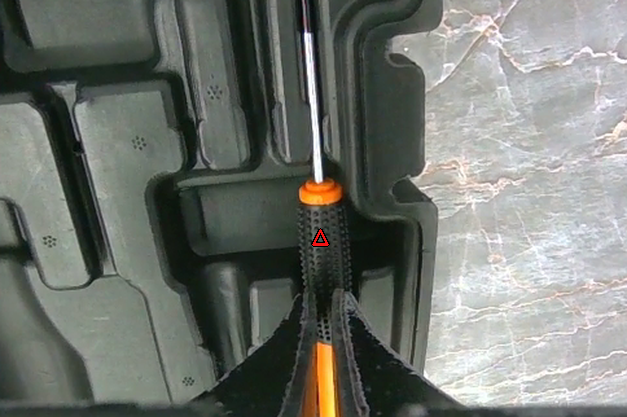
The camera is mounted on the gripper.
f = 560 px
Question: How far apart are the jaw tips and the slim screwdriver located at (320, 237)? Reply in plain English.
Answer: 20 mm in a straight line.

